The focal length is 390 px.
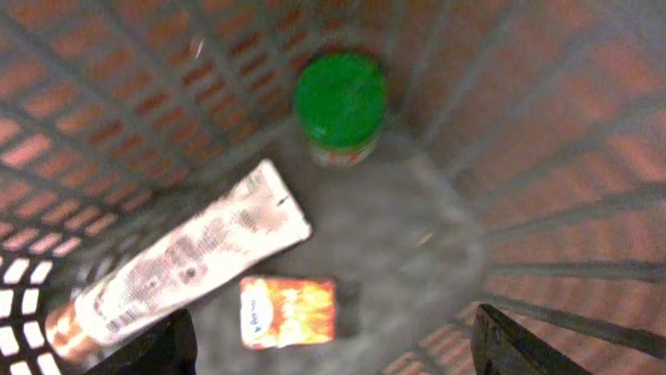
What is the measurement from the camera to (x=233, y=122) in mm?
329

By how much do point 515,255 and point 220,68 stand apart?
0.252 m

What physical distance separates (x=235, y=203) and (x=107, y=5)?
0.554 ft

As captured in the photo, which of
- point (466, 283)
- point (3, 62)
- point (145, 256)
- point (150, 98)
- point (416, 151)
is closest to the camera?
point (3, 62)

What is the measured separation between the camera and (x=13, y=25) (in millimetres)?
174

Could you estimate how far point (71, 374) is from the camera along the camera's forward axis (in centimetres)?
32.0

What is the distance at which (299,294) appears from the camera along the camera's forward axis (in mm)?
316

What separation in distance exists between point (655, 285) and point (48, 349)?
1.350ft

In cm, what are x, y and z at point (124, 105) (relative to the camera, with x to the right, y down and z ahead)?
(-13.1, -5.2, 24.7)

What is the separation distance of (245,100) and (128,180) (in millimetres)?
112

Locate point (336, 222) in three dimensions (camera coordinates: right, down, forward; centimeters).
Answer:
(0.3, 3.1, 34.9)

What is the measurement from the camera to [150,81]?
244 mm

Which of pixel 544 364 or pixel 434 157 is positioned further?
pixel 434 157

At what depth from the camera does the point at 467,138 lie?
28.0 cm

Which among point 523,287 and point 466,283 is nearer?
point 523,287

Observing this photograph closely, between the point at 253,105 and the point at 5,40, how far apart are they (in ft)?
0.558

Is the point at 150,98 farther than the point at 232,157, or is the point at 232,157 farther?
the point at 232,157

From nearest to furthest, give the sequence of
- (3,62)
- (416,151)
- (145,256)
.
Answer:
1. (3,62)
2. (145,256)
3. (416,151)

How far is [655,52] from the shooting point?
13.7 cm

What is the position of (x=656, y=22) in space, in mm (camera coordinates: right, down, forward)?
(111, -57, 132)

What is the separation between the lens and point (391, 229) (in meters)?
0.345

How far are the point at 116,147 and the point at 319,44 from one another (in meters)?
0.166

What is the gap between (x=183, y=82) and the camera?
0.261 m
